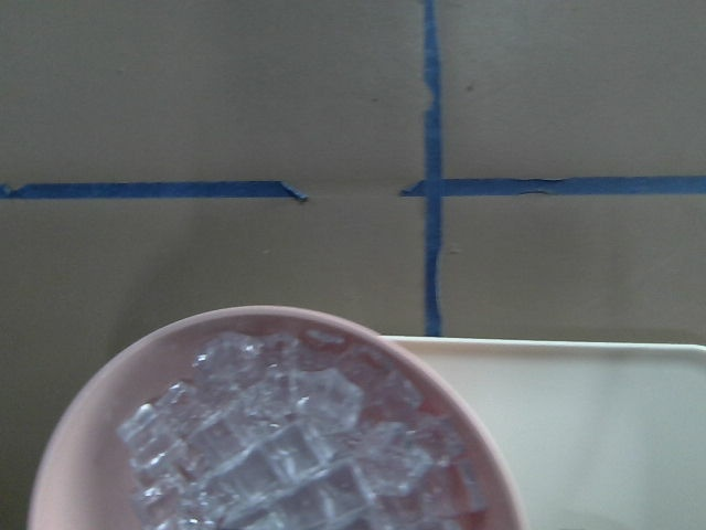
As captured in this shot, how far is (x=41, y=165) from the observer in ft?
1.022

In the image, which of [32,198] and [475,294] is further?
[32,198]

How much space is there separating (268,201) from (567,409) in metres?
0.204

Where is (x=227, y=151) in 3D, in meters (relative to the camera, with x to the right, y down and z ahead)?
(-0.075, -0.066, 0.301)

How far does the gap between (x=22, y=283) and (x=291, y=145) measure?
0.600 feet

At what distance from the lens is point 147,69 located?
0.308 metres

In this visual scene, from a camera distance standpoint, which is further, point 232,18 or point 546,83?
point 232,18

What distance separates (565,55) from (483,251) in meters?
0.120

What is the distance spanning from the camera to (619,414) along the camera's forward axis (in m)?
0.277

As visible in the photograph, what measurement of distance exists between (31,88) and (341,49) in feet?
0.634

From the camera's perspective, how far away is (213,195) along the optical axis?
11.87 inches

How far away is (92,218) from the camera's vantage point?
1.008 ft

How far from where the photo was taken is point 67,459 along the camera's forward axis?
0.815 feet

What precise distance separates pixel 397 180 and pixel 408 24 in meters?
0.093

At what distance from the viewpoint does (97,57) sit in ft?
1.020

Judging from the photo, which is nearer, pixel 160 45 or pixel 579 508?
pixel 579 508

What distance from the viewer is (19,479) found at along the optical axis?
0.300 m

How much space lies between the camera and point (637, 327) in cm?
28.1

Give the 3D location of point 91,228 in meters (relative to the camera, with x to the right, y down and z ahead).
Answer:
(-0.158, -0.021, 0.307)

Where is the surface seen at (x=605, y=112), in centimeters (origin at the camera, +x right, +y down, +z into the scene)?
(14.0, -8.5, 28.5)

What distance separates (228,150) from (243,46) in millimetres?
63
